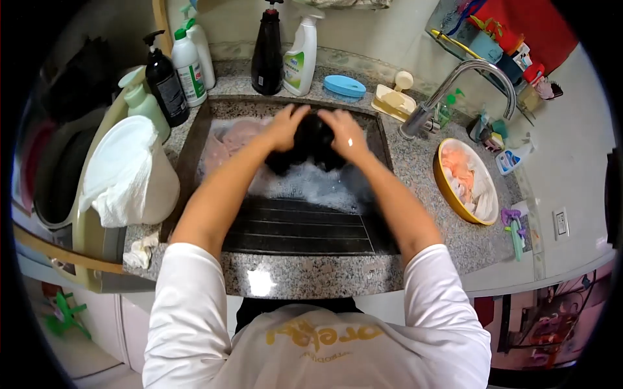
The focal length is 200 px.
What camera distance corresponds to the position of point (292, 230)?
420mm

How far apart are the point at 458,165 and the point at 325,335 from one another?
1.921ft

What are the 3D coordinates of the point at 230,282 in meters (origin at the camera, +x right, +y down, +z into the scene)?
(-0.148, 0.146, 0.296)

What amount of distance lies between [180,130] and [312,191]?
1.227 ft

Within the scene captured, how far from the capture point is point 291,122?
1.310 ft

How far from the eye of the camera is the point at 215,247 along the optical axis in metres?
0.227

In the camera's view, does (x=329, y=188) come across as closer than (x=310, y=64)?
No

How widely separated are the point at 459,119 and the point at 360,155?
60.2cm

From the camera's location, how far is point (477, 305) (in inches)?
44.90

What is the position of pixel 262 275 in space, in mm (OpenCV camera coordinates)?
(-93, 132, 314)

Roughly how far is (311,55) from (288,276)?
464 millimetres

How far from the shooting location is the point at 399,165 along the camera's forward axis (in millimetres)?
463

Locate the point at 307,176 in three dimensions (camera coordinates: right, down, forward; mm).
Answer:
(-24, -56, 522)

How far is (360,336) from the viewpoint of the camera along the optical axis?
0.221 metres

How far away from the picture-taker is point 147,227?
28.6 cm

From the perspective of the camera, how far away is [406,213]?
0.300m

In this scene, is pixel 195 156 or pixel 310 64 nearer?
pixel 310 64

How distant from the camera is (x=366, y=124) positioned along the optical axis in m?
0.595

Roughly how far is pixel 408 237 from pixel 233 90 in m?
0.538

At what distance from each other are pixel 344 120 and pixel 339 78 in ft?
0.620
